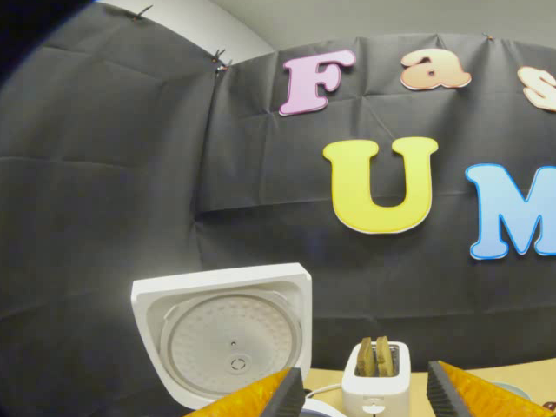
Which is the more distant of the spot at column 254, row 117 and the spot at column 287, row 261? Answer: The spot at column 254, row 117.
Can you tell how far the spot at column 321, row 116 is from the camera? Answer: Roughly 36.7 in from the viewpoint.
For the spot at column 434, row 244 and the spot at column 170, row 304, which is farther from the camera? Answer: The spot at column 434, row 244 is deeper.
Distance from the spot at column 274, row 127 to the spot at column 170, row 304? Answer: Best guess: 33.2 in.
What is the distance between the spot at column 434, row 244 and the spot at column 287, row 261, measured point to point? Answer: That's roughly 18.1 in.
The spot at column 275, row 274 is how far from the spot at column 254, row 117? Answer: That's roughly 33.2 in.
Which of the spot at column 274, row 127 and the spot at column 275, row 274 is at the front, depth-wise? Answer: The nearer one is the spot at column 275, row 274.
